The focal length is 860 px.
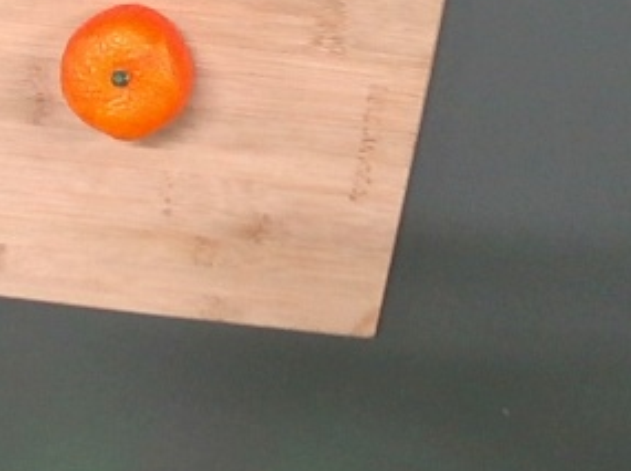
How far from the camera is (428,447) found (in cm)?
58.2

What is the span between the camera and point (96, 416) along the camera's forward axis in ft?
1.790

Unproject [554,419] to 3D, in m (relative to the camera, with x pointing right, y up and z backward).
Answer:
(0.152, -0.119, -0.585)

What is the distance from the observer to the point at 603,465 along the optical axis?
602mm

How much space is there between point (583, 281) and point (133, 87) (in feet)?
0.994

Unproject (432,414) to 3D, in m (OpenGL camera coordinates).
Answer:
(0.074, -0.116, -0.574)

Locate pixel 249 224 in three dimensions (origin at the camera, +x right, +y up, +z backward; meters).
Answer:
(-0.040, 0.006, -0.501)

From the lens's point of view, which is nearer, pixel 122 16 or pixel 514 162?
pixel 122 16

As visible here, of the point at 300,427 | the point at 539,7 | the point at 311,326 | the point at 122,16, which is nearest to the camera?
the point at 122,16

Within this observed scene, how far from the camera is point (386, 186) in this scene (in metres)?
0.503

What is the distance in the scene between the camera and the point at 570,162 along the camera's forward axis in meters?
0.524

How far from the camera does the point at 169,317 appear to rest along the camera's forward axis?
0.527 m

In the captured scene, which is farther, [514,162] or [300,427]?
[300,427]

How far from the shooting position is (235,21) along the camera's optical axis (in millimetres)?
459

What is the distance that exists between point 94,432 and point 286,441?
4.97 inches

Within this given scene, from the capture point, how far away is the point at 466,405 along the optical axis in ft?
1.882

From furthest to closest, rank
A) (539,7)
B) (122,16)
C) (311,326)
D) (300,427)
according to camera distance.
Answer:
(300,427), (311,326), (539,7), (122,16)

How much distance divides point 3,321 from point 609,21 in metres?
0.394

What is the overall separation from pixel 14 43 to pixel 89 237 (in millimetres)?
119

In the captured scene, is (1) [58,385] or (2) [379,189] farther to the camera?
(1) [58,385]

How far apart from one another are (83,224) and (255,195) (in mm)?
102

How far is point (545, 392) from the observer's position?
0.577 metres

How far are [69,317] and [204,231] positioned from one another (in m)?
0.105
